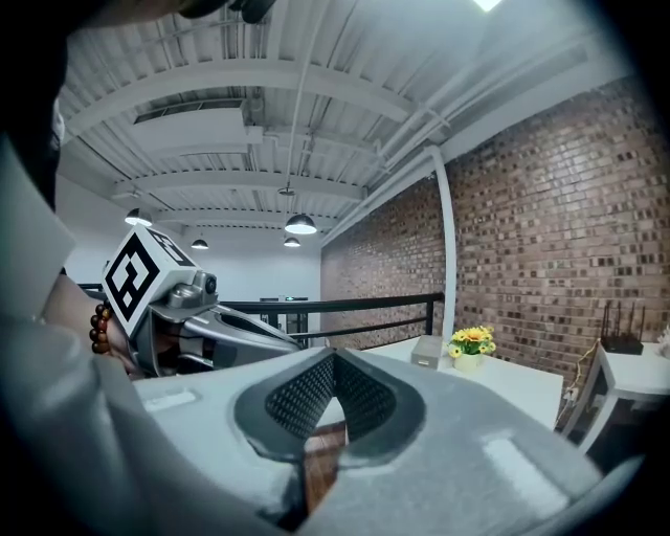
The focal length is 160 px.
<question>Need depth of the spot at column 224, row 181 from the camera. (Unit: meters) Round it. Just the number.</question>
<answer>2.21</answer>
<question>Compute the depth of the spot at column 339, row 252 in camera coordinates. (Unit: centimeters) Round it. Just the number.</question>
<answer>448</answer>
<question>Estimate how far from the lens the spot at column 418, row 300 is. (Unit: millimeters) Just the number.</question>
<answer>1329</answer>
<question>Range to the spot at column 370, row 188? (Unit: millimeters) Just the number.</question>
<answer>2961</answer>
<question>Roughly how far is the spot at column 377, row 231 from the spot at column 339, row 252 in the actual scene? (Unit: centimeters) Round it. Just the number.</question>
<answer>190</answer>
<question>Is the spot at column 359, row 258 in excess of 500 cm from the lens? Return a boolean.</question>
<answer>False</answer>
